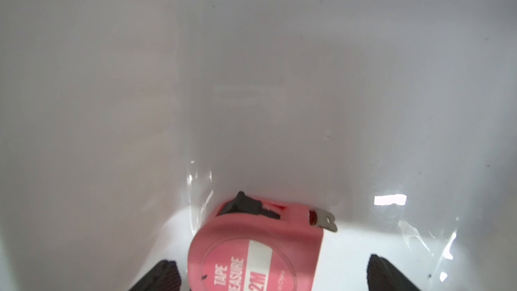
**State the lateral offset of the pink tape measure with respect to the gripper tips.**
Estimate: 0.8 centimetres to the left.

